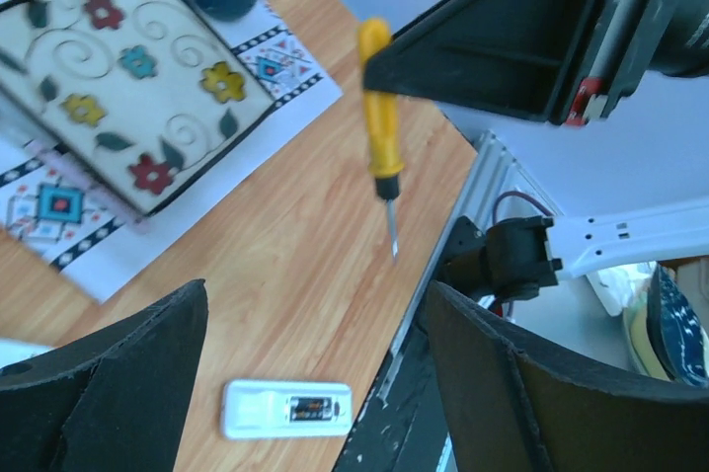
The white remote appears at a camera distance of 38.2 centimeters.
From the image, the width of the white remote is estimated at 4.8 centimeters.
